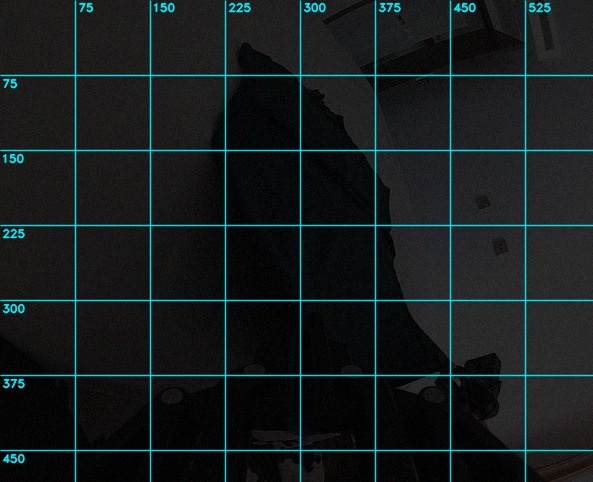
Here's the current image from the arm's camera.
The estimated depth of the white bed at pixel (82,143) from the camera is 121 mm.
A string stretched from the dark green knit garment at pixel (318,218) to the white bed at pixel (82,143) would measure 243 mm.
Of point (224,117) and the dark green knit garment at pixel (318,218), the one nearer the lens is point (224,117).
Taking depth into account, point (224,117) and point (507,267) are 1555 mm apart.
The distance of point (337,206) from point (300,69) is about 340 mm.
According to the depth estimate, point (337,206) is 352 mm from the camera.
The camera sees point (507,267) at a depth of 1151 mm.
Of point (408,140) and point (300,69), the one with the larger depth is point (408,140).
